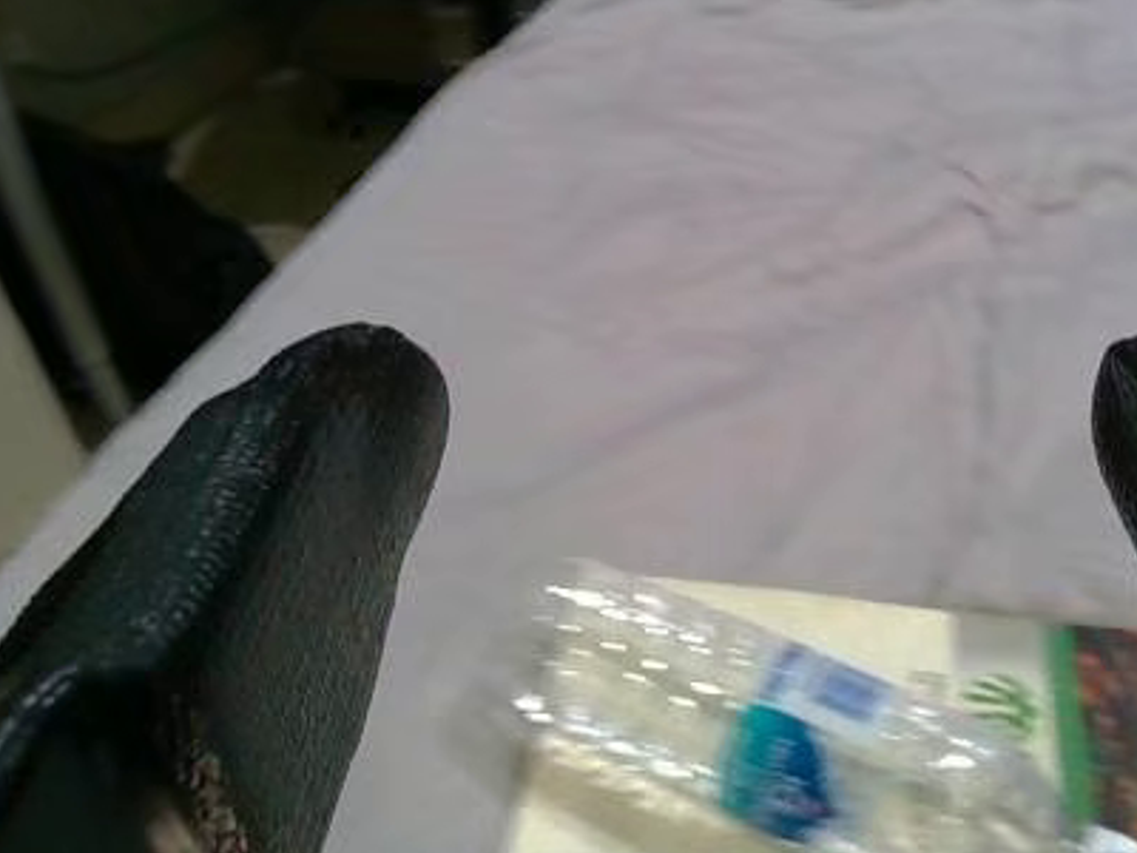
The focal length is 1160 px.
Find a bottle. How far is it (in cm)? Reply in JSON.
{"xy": [663, 698], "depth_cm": 39.4}
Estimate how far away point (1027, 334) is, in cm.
56.4
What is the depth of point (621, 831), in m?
0.36
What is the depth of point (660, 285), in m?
0.61
